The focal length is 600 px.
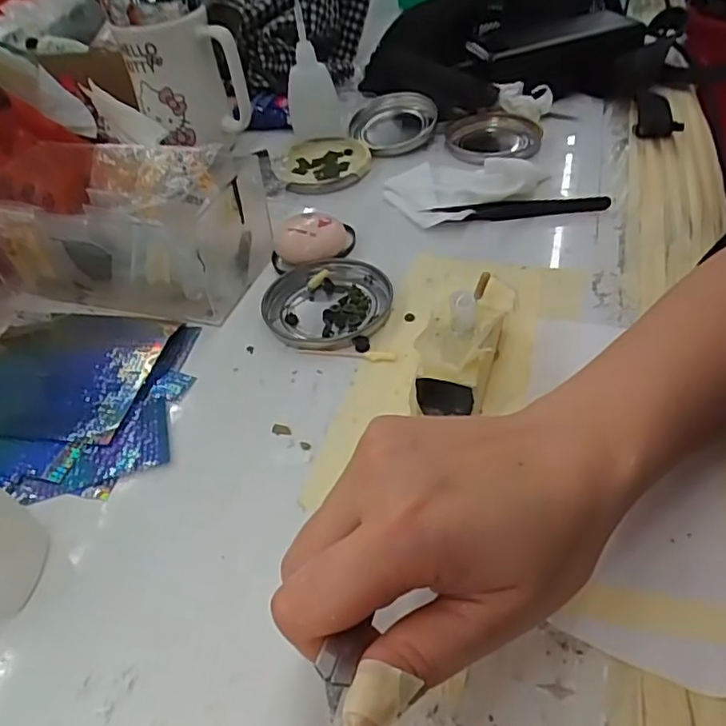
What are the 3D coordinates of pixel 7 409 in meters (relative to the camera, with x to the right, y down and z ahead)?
(-0.199, 0.026, 0.338)

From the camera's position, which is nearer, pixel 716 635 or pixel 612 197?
pixel 716 635

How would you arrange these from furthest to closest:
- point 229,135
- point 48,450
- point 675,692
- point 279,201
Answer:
point 229,135 → point 279,201 → point 48,450 → point 675,692

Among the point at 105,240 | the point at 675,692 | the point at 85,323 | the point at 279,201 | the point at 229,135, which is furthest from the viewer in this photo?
the point at 229,135

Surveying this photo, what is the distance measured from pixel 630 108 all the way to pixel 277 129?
0.317 m

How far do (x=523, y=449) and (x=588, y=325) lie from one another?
17.2 cm

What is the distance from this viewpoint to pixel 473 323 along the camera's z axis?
0.991 feet

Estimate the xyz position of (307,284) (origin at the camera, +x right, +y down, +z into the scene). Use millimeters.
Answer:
(-36, -51, 395)

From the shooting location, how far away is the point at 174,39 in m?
0.468

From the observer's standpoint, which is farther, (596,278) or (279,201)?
(279,201)

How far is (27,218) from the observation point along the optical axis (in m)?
0.359

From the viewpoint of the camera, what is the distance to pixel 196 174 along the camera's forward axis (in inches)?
15.72

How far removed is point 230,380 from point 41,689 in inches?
6.61

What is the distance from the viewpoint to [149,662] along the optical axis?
0.766 ft

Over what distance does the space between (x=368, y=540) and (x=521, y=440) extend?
6.5 cm

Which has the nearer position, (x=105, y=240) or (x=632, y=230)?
(x=105, y=240)

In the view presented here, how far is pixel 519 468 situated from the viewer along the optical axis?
190 mm

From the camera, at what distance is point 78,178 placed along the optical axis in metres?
0.455

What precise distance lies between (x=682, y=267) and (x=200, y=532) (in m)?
0.316

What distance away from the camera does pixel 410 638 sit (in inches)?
6.61

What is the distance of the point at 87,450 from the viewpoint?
0.312m

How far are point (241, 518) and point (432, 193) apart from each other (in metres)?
0.286

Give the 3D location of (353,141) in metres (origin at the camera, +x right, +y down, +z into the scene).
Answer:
(-0.008, -0.188, 0.514)
